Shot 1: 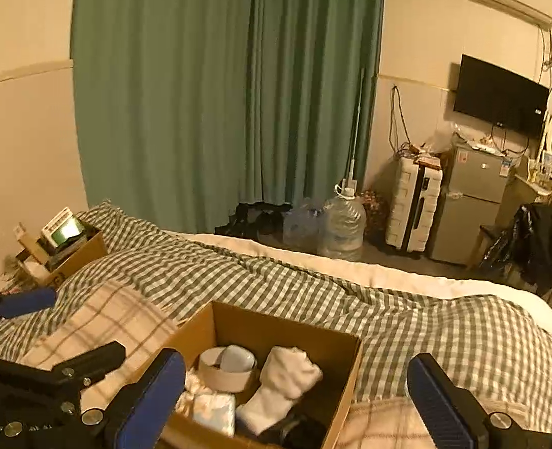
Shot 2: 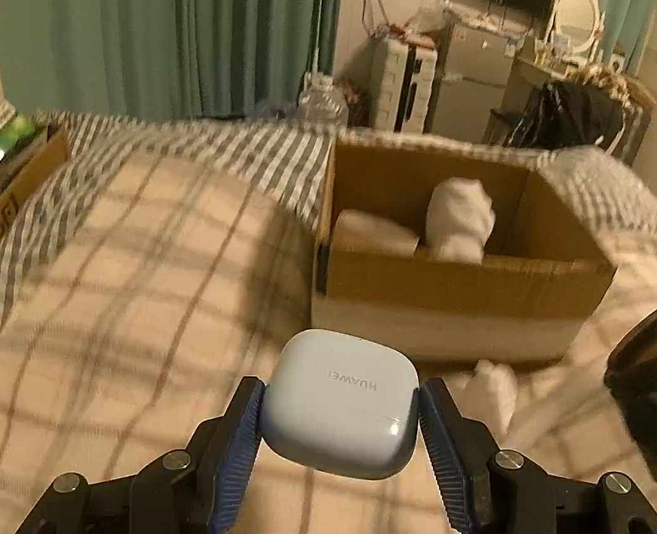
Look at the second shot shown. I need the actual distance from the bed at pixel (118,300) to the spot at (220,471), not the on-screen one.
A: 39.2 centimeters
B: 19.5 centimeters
B
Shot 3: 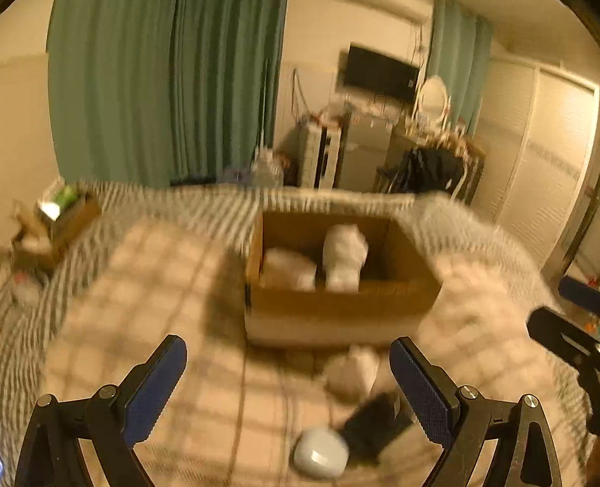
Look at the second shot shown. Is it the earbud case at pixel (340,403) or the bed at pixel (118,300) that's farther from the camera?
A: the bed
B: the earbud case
A
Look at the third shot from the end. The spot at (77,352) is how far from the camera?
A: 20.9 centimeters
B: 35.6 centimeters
B
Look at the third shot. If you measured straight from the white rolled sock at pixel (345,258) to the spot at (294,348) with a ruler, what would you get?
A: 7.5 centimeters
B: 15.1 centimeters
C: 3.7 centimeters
B
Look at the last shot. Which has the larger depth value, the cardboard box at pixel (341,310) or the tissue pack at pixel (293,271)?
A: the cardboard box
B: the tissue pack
B
